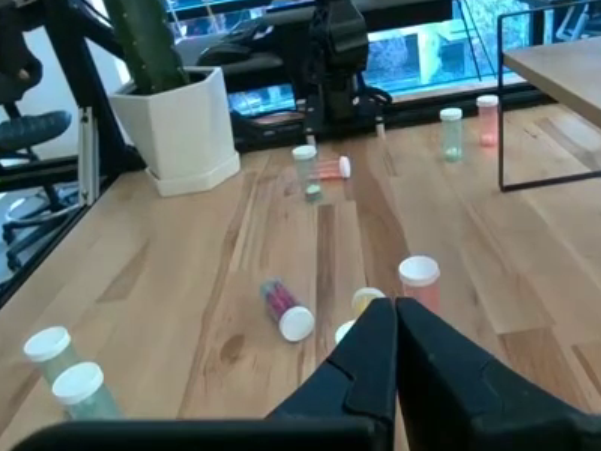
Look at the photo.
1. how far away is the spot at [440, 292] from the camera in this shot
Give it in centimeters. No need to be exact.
39 centimeters
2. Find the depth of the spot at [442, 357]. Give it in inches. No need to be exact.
3 inches
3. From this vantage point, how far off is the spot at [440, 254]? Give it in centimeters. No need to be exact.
43 centimeters
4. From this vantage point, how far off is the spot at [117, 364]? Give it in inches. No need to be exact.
16 inches
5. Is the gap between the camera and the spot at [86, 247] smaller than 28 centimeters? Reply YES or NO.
NO
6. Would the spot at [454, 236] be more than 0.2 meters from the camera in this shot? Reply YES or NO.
YES
